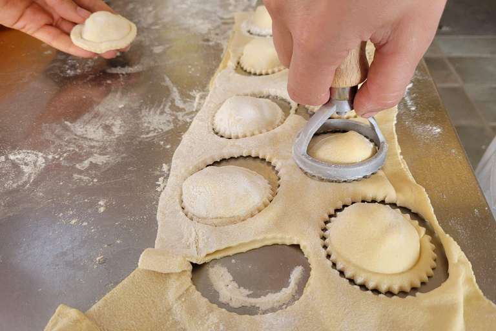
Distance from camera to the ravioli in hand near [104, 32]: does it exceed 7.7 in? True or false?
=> True.
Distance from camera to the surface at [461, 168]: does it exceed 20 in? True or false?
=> False.
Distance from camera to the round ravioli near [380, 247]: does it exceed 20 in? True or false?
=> False.
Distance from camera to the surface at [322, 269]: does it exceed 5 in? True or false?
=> True.
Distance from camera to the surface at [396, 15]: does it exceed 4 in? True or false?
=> True.
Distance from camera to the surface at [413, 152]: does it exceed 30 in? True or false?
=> False.
